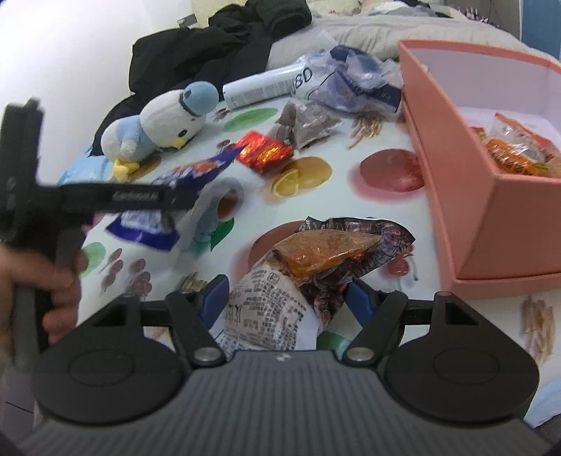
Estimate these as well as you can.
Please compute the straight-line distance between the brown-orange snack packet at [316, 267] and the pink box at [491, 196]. 9 centimeters
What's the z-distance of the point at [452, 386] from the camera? 4 centimeters
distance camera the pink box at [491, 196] 9 centimeters
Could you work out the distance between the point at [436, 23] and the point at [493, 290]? 94 centimeters
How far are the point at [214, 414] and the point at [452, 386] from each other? 5 centimeters
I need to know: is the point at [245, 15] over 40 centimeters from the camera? Yep
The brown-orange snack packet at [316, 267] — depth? 12 centimeters
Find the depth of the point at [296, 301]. 11 centimeters
